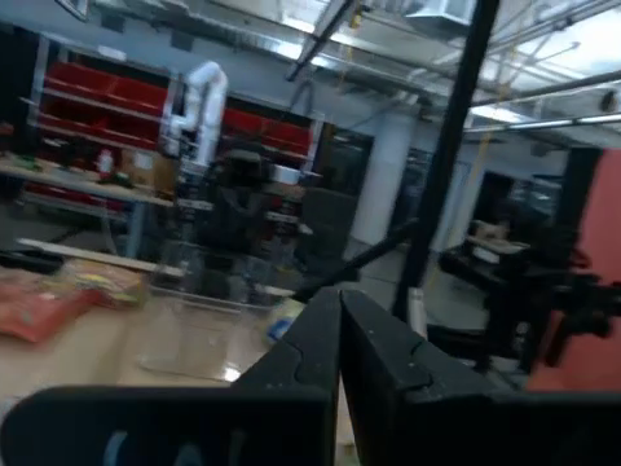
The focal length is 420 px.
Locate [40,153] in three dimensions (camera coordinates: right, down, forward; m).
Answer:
(-2.056, -0.606, 3.147)

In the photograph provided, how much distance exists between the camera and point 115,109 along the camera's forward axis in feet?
10.910

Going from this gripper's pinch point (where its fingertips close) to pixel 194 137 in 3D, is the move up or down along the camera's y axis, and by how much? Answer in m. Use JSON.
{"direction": "up", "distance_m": 0.520}

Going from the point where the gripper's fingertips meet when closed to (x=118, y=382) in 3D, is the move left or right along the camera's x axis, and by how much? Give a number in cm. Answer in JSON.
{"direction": "left", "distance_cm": 21.8}

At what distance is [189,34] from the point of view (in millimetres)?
3994

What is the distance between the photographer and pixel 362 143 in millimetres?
4527

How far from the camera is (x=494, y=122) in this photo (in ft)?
14.409

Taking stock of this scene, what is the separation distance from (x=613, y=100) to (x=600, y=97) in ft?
0.408

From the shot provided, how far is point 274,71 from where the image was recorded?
14.189 ft

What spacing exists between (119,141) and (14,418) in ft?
11.918

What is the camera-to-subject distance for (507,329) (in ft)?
2.896

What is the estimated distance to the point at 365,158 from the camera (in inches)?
178.88

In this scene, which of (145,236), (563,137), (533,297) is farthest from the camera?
(563,137)

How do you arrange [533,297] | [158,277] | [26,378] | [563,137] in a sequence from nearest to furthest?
[26,378] → [158,277] → [533,297] → [563,137]

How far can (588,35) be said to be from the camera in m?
3.417

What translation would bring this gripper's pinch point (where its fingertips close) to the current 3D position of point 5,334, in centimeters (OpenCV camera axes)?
(-36.9, 10.0, 37.5)

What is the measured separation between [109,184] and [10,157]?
27.95 inches

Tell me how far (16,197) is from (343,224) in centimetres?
281.0

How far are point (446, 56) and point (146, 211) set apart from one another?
3.214 metres

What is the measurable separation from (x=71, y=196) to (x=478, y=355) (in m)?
3.429

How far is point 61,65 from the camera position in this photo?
3208 mm

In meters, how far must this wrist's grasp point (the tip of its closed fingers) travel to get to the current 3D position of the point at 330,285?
0.699

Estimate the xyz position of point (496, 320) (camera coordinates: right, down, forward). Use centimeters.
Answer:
(39.7, 18.7, 89.6)

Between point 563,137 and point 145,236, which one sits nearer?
point 145,236

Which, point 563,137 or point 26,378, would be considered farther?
point 563,137

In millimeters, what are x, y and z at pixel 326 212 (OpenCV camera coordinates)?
(156, -194, 4093)

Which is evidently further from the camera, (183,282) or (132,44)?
(132,44)
